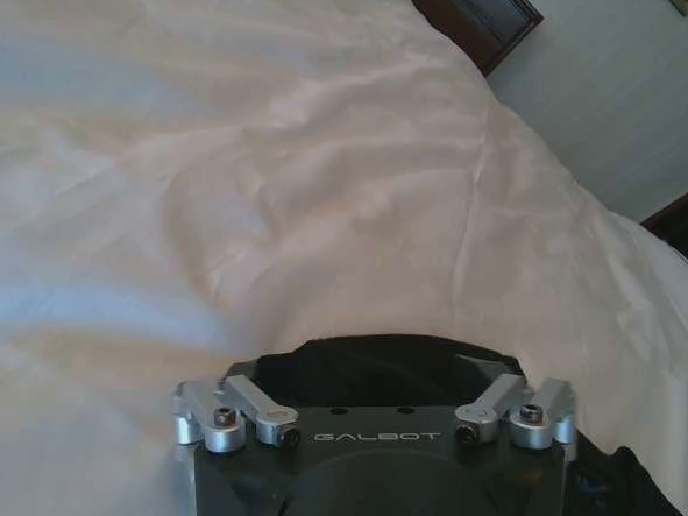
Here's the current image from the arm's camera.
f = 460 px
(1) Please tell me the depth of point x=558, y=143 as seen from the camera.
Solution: approximately 312.6 cm
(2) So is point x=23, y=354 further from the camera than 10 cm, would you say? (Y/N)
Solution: Y
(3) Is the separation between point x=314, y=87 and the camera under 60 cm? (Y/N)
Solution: Y
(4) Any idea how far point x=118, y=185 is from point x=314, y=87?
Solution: approximately 27.2 cm
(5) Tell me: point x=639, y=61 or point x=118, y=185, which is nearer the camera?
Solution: point x=118, y=185
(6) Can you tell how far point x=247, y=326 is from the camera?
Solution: approximately 20.5 cm
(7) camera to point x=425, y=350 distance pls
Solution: approximately 25.7 cm
